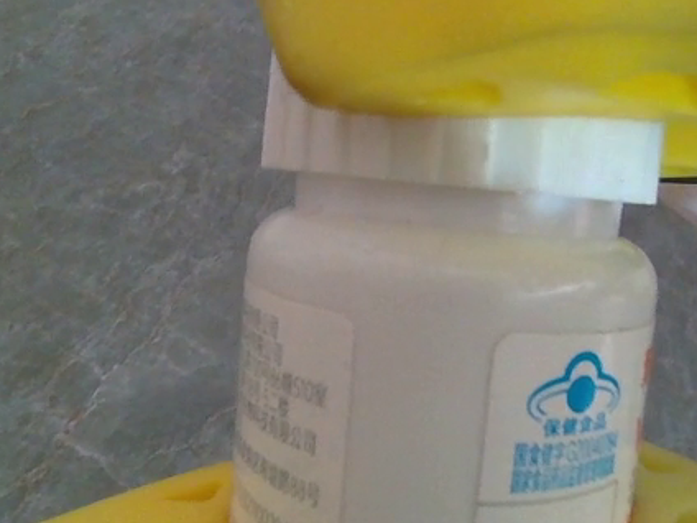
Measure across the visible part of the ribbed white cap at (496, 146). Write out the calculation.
True size ≈ 4.0 cm
Endpoints: (266, 113), (660, 170)
Size in pixels = √((660 - 266)² + (170 - 113)²) = 398 px
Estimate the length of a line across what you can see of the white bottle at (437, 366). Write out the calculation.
True size ≈ 3.9 cm
Endpoints: (243, 347), (645, 388)
Size in pixels = √((645 - 243)² + (388 - 347)²) = 404 px
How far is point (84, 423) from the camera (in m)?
0.271
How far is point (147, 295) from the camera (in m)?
0.326
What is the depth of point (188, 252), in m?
0.355
